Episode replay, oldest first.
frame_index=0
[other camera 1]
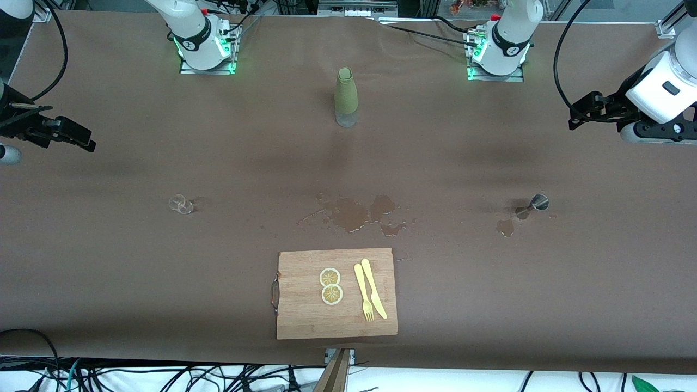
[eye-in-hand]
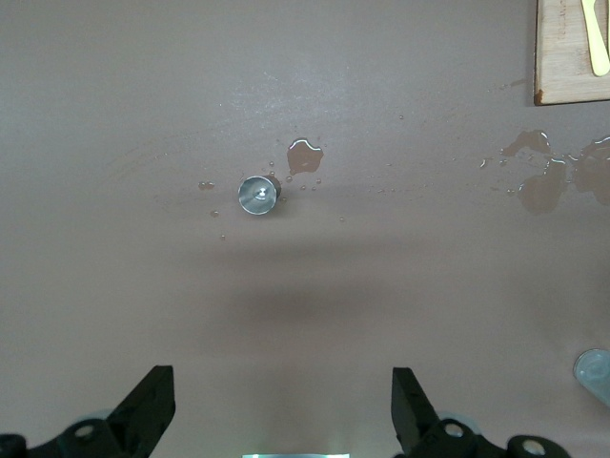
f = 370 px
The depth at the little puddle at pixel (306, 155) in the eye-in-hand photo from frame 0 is 567 mm.
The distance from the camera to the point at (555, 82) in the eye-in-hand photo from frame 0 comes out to 524 mm.
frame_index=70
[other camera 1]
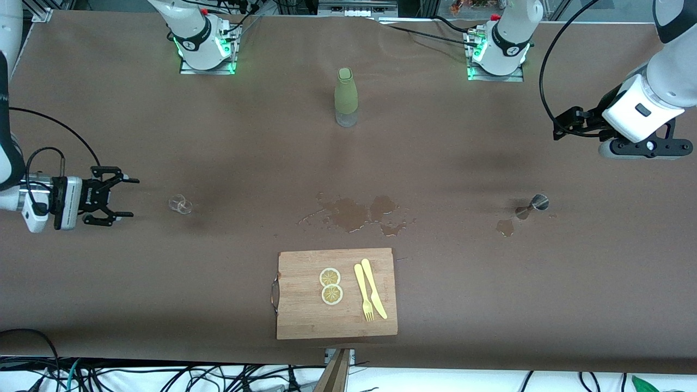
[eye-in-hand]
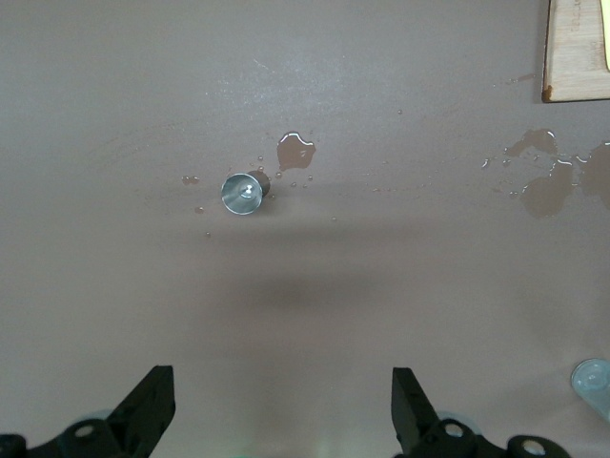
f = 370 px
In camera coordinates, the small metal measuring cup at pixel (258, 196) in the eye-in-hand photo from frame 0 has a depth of 561 mm.
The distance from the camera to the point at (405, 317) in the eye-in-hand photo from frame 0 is 618 mm.
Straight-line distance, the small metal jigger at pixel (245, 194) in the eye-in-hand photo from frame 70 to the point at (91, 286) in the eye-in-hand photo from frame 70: 298 mm.
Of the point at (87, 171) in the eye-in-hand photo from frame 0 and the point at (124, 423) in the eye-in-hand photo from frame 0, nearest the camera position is the point at (124, 423) in the eye-in-hand photo from frame 0.
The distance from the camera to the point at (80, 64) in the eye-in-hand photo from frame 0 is 543 mm.
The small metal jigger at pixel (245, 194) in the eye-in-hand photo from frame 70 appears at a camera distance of 523 mm.
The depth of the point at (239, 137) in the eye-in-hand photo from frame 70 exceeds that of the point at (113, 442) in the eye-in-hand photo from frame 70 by 429 mm.
